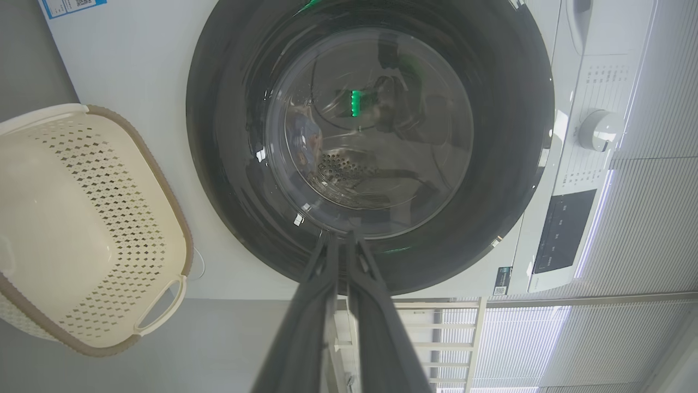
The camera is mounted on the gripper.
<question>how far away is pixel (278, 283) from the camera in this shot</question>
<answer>0.510 metres</answer>
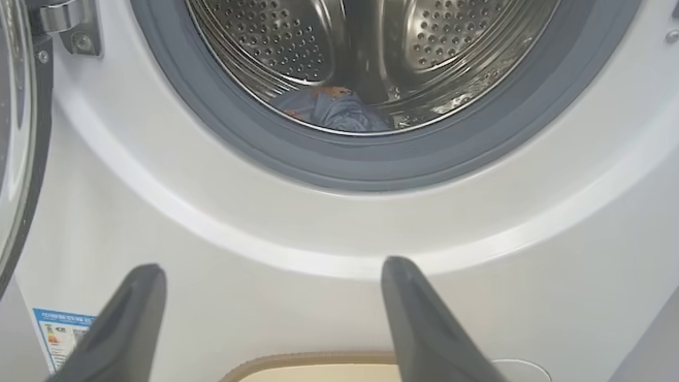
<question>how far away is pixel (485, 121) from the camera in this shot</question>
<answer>0.399 metres</answer>
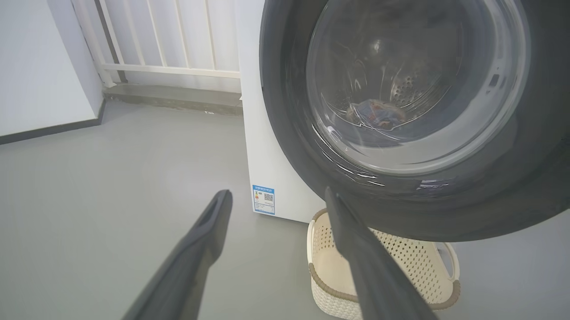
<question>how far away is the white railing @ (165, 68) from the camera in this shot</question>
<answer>1.346 metres</answer>
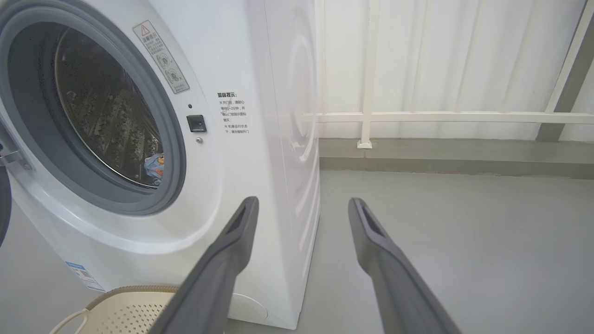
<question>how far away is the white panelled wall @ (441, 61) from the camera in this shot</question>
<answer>0.999 metres</answer>
